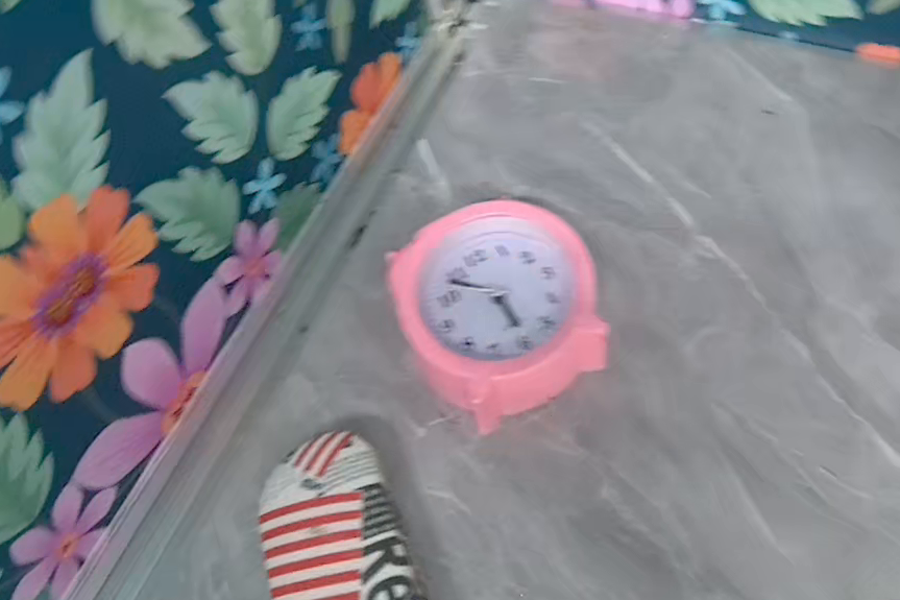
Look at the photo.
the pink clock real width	10 centimeters
